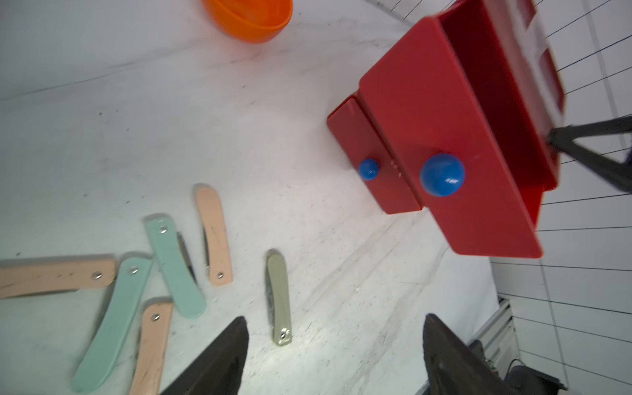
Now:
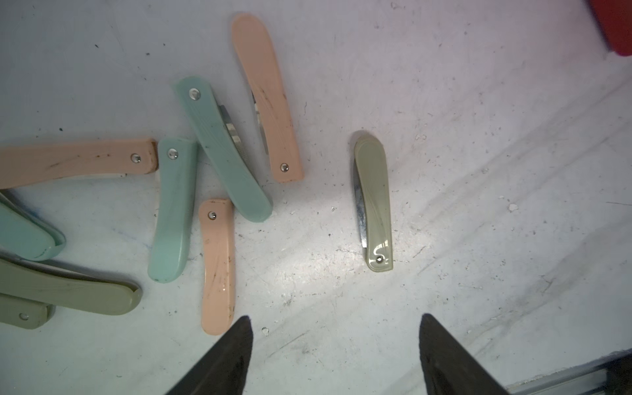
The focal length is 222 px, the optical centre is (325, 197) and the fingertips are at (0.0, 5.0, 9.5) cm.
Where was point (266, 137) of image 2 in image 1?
[210, 255]
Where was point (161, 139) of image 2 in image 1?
[125, 259]
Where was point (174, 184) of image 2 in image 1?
[125, 295]
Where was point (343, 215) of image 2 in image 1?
[258, 305]
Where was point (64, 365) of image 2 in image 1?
out of view
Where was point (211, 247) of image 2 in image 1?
[148, 347]
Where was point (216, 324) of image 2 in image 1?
out of view
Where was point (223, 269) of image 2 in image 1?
[154, 366]
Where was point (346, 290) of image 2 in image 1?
[257, 368]
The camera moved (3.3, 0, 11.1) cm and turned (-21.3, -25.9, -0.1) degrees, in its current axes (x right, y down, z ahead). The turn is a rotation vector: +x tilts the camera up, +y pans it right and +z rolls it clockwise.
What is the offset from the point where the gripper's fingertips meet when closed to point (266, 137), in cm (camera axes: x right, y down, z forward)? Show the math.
In image 1: (210, 255)
Lens distortion: small
Without the rotation = (210, 255) rotated by (21.3, 25.9, 0.1) degrees = (321, 168)
Parallax in x = 321 - 266 = 55 px
Pixels from centre = 321 - 325 = -4 px
Depth = (focal length · move right - pixels from centre · move ahead) / parallax = (222 · 3.3 - (-4) · 11.1) / 55 = (732.6 - (-44.4)) / 55 = 777 / 55 = 14.1 cm
Right of the camera ≈ -3.8 cm
Down from the camera ≈ -3.6 cm
From the fingertips = (right, down, depth) - fingertips = (-3.8, -3.6, 14.1) - (0.0, 5.0, 9.5) = (-3.8, -8.6, 4.6) cm
Would the fingertips close on that exact spot? no
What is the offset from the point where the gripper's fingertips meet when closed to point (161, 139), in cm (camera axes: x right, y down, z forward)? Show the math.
In image 1: (125, 259)
Lens distortion: small
Without the rotation = (125, 259) rotated by (21.3, 25.9, 0.1) degrees = (264, 169)
Parallax in x = 264 - 161 = 103 px
Pixels from centre = 264 - 325 = -61 px
Depth = (focal length · move right - pixels from centre · move ahead) / parallax = (222 · 3.3 - (-61) · 11.1) / 103 = (732.6 - (-677.1)) / 103 = 1409.7 / 103 = 13.7 cm
Right of the camera ≈ -10.2 cm
Down from the camera ≈ -3.4 cm
From the fingertips = (right, down, depth) - fingertips = (-10.2, -3.4, 13.7) - (0.0, 5.0, 9.5) = (-10.2, -8.4, 4.2) cm
Would the fingertips close on that exact spot? no
